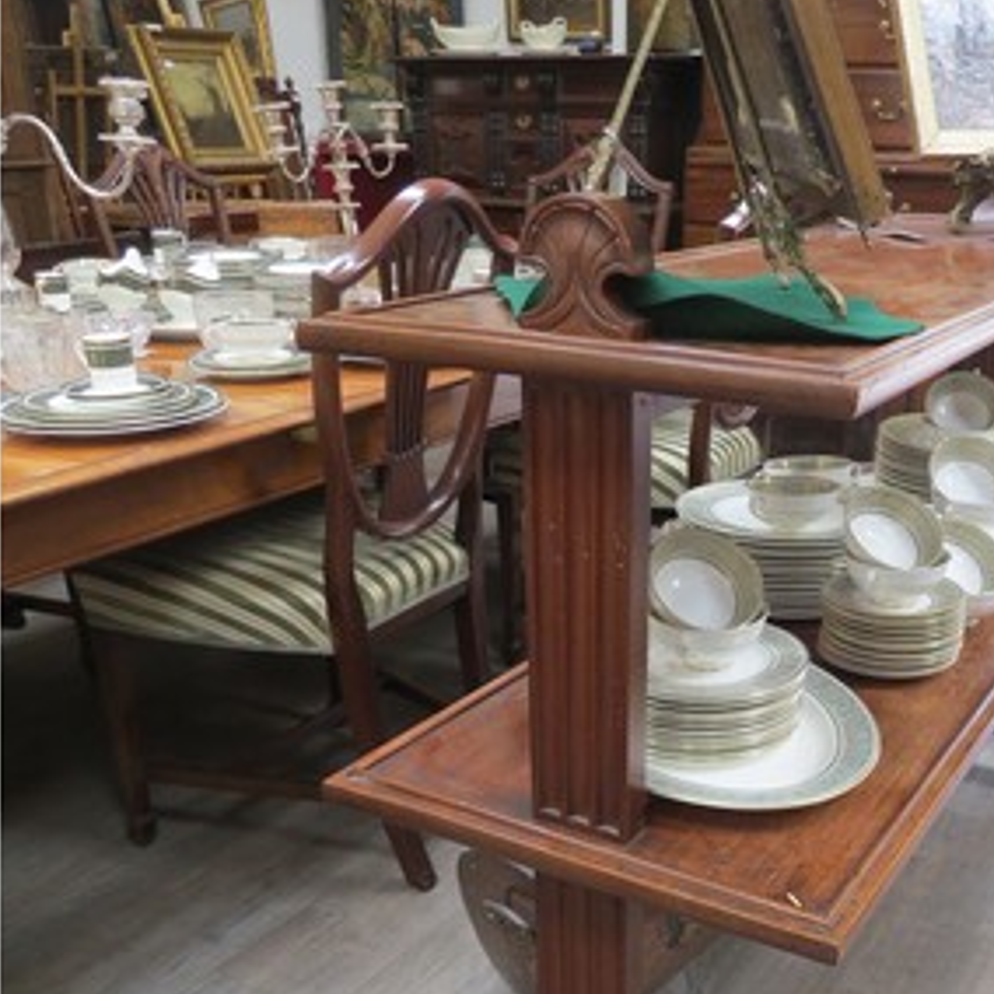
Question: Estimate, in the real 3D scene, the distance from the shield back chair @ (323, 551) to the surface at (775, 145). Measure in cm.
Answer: 106.3 centimetres

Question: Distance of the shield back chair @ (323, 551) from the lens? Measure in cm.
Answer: 204.5 centimetres

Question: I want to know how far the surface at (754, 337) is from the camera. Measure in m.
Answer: 1.107 metres

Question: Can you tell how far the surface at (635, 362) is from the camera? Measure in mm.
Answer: 1089 millimetres

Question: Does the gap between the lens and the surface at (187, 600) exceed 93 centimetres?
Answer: yes

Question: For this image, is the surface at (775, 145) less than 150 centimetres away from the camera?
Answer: yes

